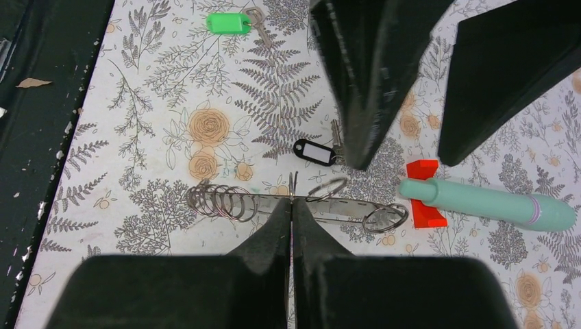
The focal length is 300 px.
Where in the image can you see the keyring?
[366, 221]

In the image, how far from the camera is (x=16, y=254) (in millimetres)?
233

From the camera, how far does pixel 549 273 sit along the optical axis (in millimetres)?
379

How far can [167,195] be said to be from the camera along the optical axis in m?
0.274

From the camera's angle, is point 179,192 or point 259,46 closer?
point 179,192

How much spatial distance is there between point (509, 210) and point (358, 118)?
0.305 m

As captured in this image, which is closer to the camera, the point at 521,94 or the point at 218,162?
the point at 521,94

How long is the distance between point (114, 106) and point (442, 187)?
0.339 m

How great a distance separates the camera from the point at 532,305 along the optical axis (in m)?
0.360

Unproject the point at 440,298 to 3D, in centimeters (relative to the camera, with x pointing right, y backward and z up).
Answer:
(1.6, -3.1, -1.4)

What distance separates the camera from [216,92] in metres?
0.308

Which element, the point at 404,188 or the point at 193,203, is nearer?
the point at 193,203

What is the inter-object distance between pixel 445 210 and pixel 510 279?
0.390 feet

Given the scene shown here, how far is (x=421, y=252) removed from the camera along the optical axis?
333 mm

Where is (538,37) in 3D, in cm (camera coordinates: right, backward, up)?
(10.1, -12.0, 5.3)

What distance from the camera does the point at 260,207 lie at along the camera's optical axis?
295 millimetres

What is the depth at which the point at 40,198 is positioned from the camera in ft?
0.805

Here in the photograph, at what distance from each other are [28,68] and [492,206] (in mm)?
486
